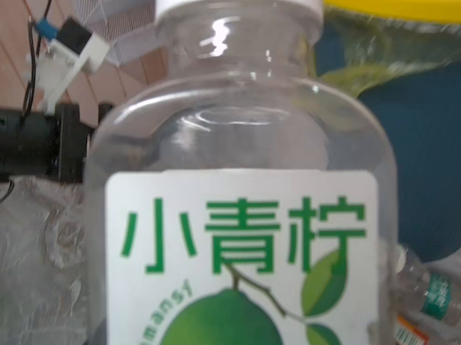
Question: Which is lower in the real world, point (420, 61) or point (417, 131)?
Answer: point (417, 131)

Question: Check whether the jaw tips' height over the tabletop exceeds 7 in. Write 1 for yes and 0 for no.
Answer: 1

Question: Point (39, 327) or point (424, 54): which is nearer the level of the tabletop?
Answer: point (39, 327)

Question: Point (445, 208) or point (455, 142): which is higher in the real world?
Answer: point (455, 142)

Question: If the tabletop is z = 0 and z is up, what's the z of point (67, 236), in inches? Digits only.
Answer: 0.0

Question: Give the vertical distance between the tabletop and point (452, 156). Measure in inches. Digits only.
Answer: 6.9

